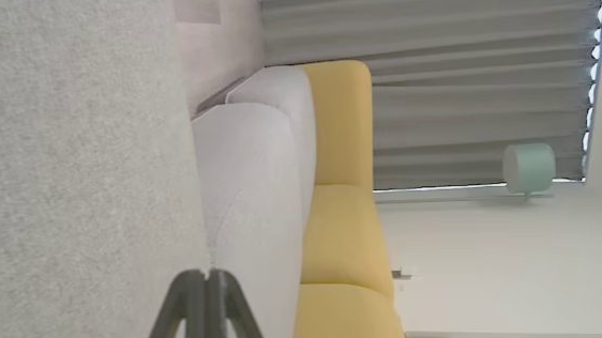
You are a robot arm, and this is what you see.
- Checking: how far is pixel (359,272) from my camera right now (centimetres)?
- 185 centimetres
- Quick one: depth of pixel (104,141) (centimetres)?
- 23 centimetres
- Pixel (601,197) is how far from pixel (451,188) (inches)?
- 33 inches
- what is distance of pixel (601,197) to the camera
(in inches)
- 138 inches
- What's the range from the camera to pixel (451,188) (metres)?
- 3.83 metres
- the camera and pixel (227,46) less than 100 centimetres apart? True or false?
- False
